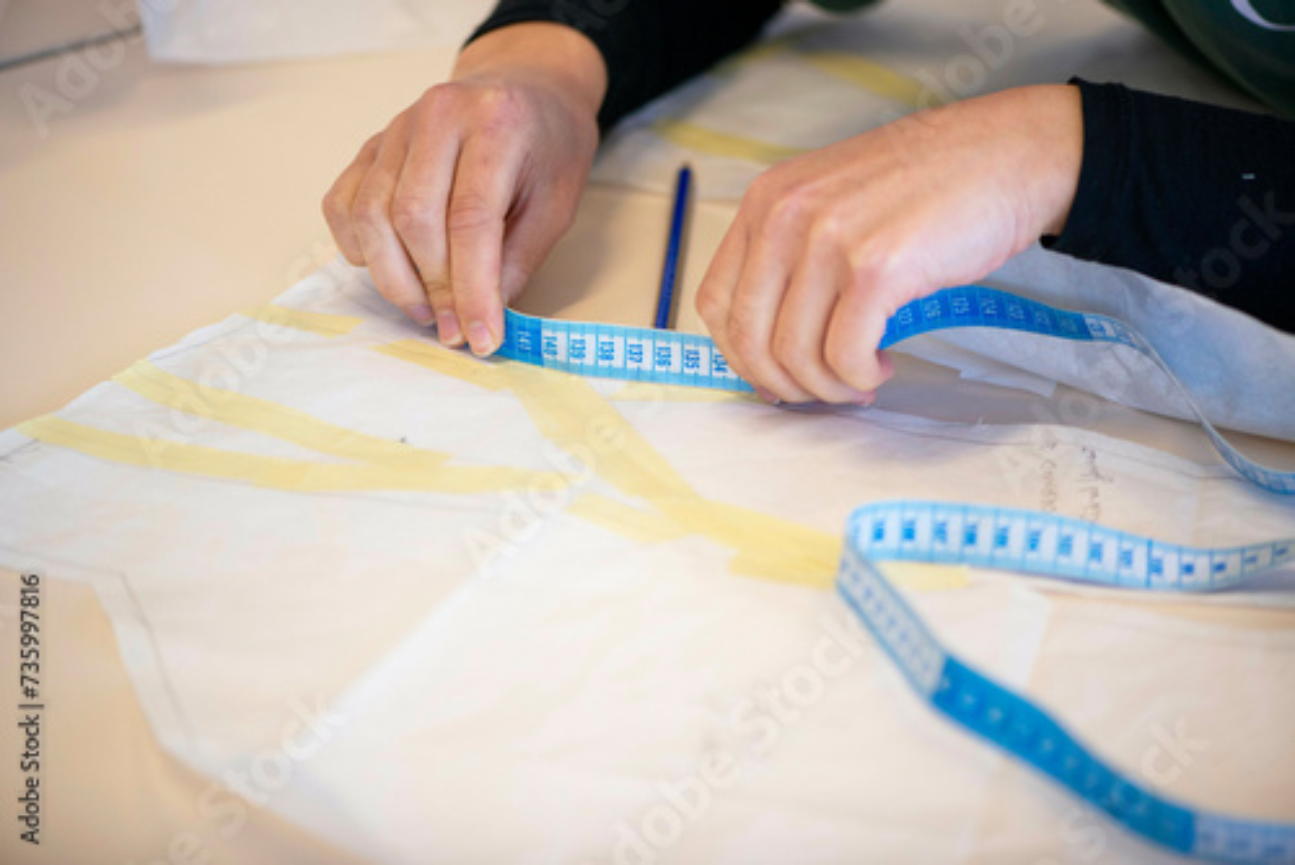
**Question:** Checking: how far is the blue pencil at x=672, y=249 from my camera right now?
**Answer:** Estimated at 61.5 cm.

